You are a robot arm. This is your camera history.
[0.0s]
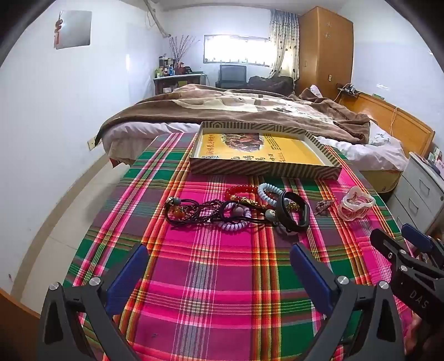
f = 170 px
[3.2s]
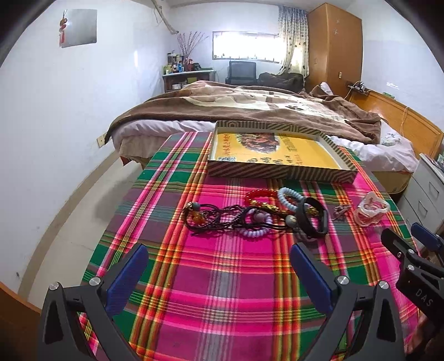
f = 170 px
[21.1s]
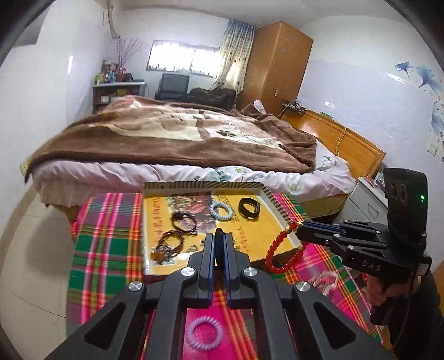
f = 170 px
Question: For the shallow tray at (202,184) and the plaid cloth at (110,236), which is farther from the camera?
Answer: the shallow tray

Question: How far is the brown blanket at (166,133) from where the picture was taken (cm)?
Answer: approximately 85.0 centimetres

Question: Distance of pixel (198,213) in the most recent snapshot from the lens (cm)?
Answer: approximately 37.4 centimetres

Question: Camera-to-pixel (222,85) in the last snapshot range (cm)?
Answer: approximately 230.3 centimetres

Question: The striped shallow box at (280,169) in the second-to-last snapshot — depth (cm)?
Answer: approximately 29.1 centimetres

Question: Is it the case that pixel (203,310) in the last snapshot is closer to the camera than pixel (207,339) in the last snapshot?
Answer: nope

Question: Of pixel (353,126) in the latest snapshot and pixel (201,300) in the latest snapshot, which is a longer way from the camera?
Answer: pixel (353,126) in the latest snapshot

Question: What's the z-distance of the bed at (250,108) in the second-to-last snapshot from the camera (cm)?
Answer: approximately 85.9 centimetres

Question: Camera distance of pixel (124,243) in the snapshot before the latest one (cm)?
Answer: approximately 20.4 centimetres

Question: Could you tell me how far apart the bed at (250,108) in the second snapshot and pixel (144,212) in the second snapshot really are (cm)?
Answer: approximately 84.3 centimetres

